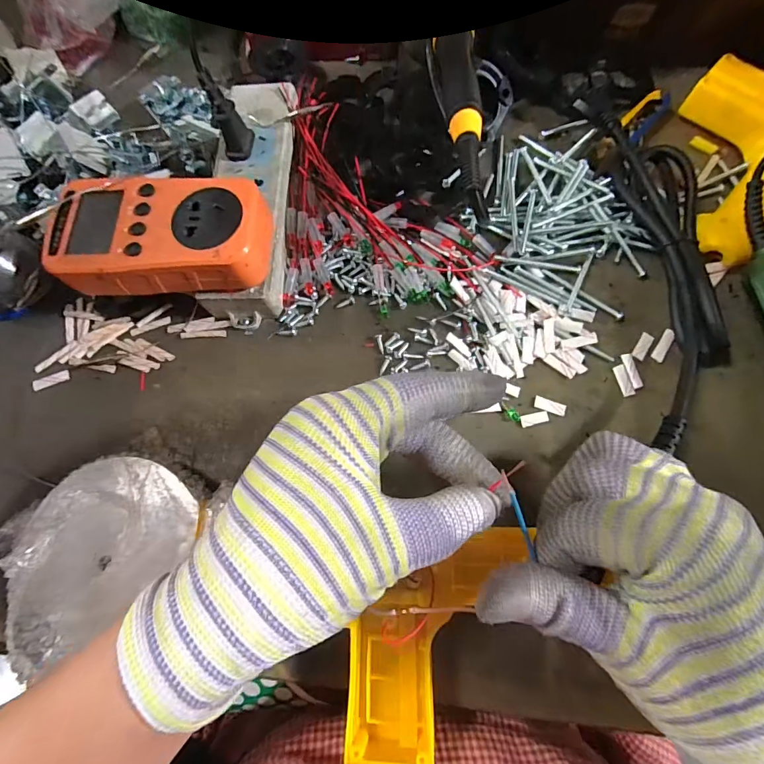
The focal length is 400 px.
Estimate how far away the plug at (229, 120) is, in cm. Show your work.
Opposite edges: (204, 67), (241, 161)
Real size ≈ 6.7 cm
Apparent size = √((241 - 204)² + (161 - 67)²) = 101 px
Depth = focal length × real size / apparent size = 400 × 6.7 / 101 = 26.5 cm
